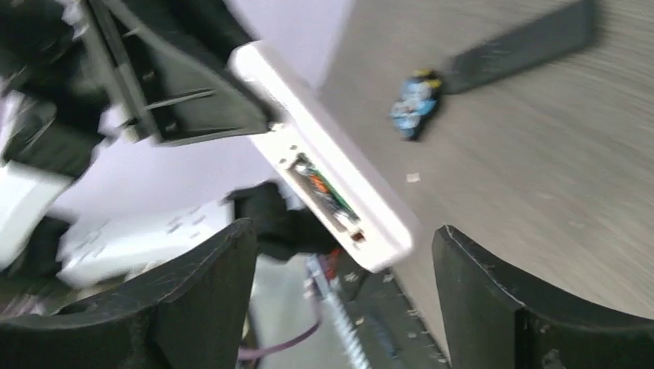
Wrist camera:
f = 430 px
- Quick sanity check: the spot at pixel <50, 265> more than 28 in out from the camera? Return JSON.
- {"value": false}
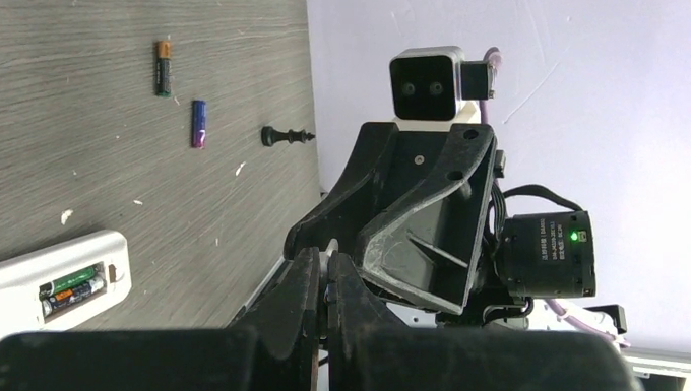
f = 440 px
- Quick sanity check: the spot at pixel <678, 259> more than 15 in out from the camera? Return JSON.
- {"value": true}
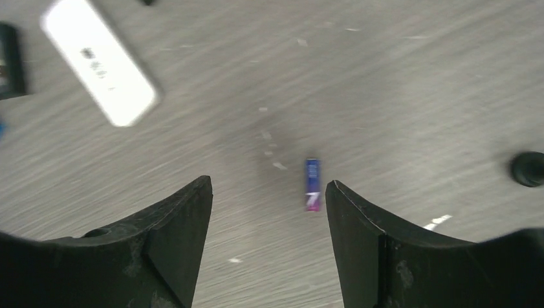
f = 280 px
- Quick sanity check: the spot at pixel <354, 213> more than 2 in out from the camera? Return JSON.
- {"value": true}
